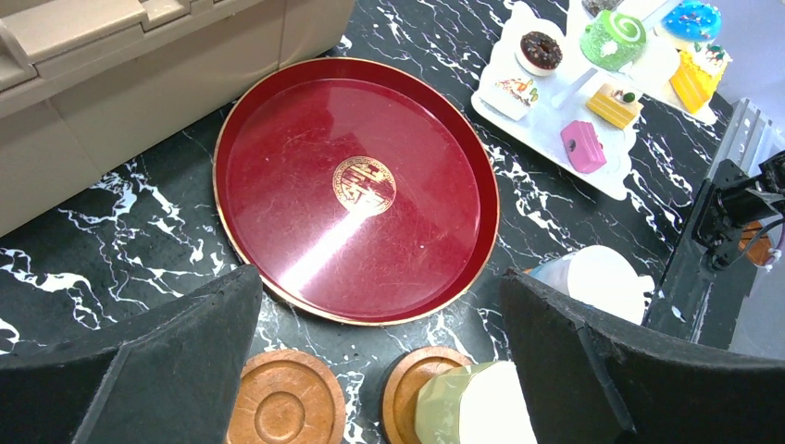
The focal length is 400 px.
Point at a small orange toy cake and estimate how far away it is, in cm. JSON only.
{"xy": [696, 78], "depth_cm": 41.7}
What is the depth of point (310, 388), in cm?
34.2
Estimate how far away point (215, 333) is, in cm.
10.9
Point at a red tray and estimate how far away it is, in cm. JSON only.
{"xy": [355, 179], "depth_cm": 43.2}
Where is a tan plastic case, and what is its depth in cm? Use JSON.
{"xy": [88, 115], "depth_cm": 27.7}
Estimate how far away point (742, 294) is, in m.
0.565
